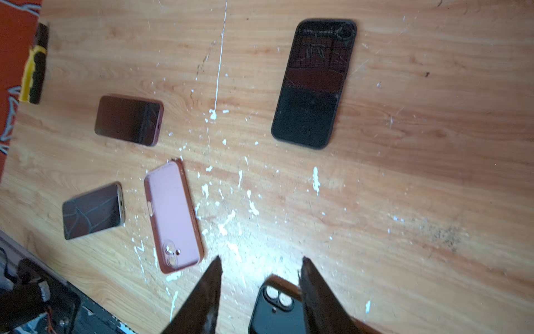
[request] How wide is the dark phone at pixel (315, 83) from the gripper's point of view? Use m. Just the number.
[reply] 0.076
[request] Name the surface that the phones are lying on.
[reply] A wooden tabletop
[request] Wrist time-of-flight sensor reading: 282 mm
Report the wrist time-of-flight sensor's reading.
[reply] 282 mm
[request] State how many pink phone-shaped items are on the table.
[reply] One
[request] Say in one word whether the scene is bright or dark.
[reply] Bright
